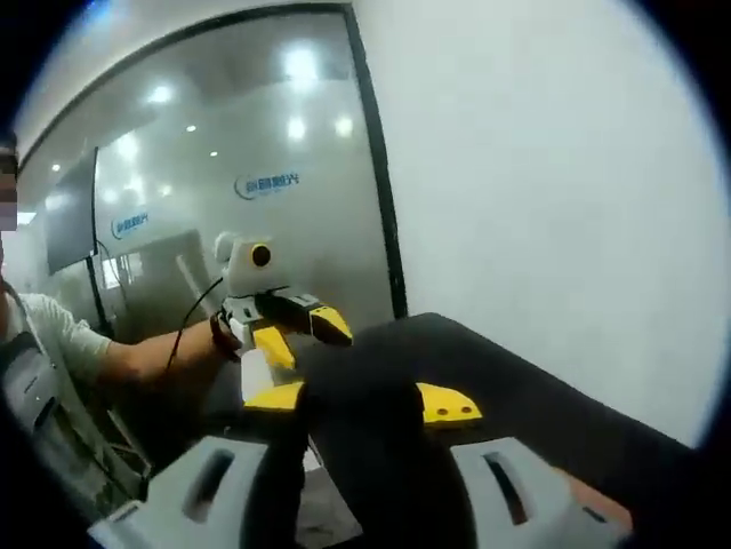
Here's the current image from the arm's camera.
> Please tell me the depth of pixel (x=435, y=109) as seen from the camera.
52.2 cm
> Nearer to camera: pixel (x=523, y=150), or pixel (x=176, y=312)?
Pixel (x=523, y=150)
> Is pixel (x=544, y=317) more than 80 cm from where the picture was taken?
No
